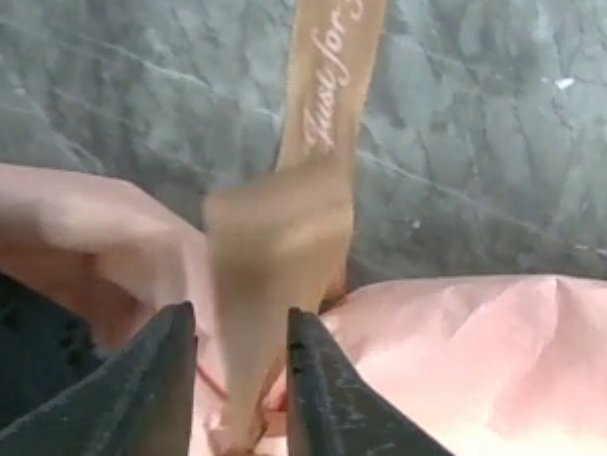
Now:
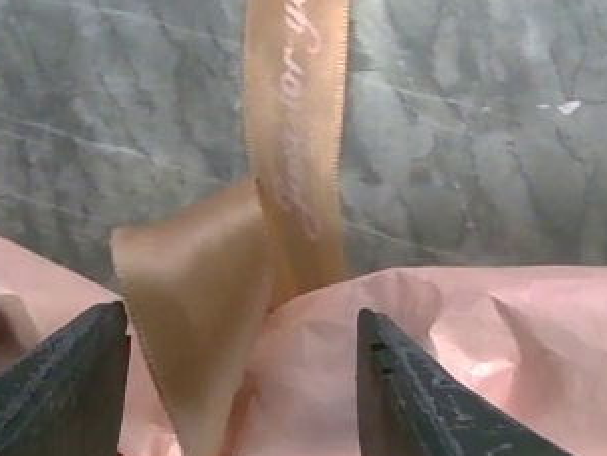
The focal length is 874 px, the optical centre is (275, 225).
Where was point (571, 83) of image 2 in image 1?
[569, 64]
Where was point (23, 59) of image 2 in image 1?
out of view
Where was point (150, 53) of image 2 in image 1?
out of view
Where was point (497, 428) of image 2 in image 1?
on the gripper
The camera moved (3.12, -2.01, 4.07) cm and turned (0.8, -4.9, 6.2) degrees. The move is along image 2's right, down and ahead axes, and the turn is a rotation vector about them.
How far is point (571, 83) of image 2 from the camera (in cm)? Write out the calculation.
Same point in image 1: (569, 64)
Lens distortion: small
Corrected for the turn = (569, 64) rotated by (-0.8, 4.9, -6.2) degrees = (634, 36)
Parallax in x = 634 - 571 = 63 px
Pixels from centre = 634 - 275 = 359 px
Depth = (focal length * move right - pixels from centre * move ahead) / parallax = (874 * 3.12 - 359 * 4.07) / 63 = (2726.88 - 1461.13) / 63 = 1265.75 / 63 = 20.1 cm
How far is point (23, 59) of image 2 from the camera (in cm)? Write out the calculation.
Same point in image 1: out of view, so can't triangulate
Depth: about 23.5 cm
